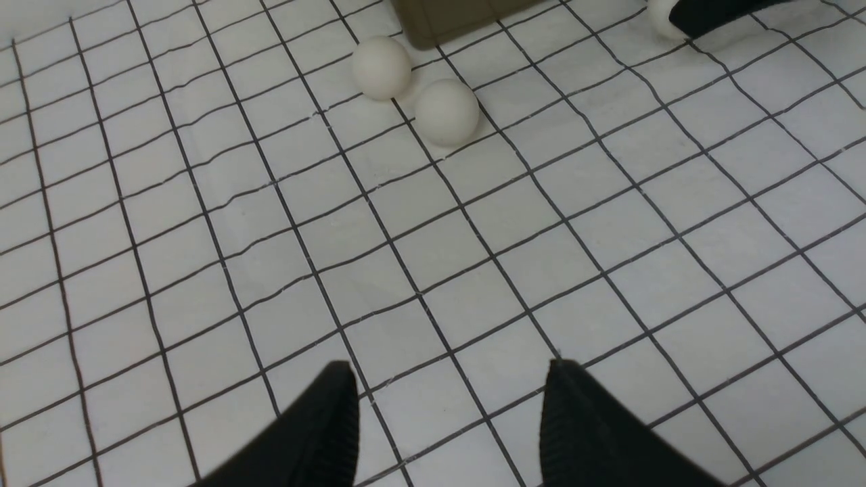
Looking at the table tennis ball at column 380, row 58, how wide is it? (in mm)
about 38 mm

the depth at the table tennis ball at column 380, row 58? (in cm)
about 39.8 cm

